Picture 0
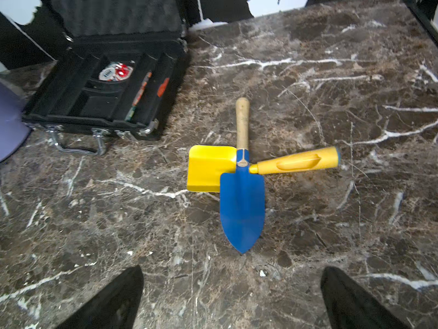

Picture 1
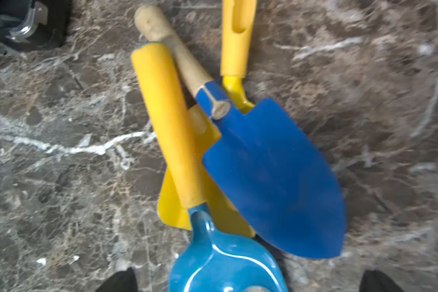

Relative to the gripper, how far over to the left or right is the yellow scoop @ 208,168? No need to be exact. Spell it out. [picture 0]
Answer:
three centimetres to the left
